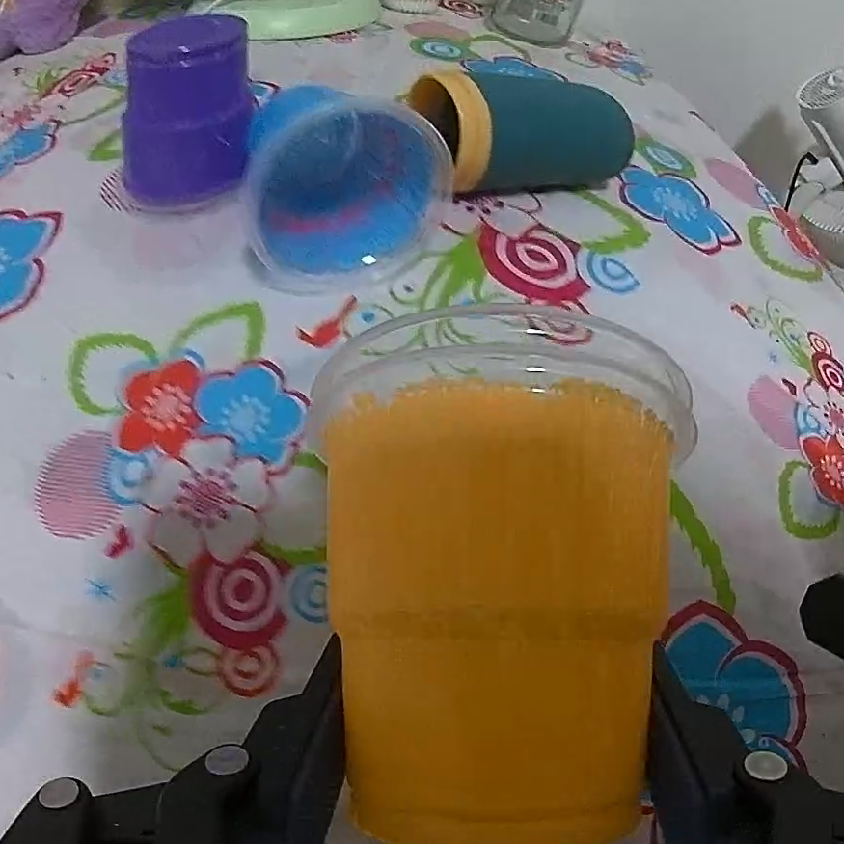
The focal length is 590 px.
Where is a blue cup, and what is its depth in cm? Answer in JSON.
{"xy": [343, 186], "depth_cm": 22.7}
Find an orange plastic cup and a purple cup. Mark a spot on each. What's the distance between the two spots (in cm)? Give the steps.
Orange plastic cup: pixel (498, 591), depth ≈ 8.0 cm
Purple cup: pixel (184, 109), depth ≈ 17.7 cm
Difference in the image plane ≈ 20.6 cm
Depth difference = 17.7 − 8.0 = 9.7 cm
Straight-line distance = √(difference in the image plane² + depth difference²) = √(20.6² + 9.7²) = 22.8 cm
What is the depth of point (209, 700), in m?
0.137
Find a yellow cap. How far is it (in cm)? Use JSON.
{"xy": [477, 135], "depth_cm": 22.1}
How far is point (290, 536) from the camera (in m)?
0.164
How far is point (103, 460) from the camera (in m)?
0.159
